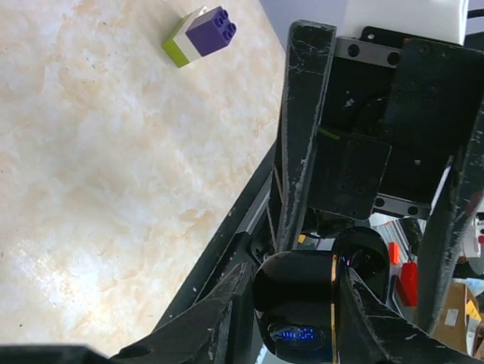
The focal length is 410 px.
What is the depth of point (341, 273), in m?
0.137
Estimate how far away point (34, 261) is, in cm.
32.3
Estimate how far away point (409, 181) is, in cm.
22.6
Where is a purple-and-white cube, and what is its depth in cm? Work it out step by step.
Pixel: (200, 34)
Edge pixels: (192, 44), (228, 20)
Apparent size = sqrt((228 - 192)**2 + (44 - 20)**2) = 43 px
Actual size ~ 4.8 cm
Distance = focal length * actual size / apparent size = 410 * 4.8 / 43 = 45.8 cm
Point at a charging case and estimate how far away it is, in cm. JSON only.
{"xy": [297, 310], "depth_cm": 13.2}
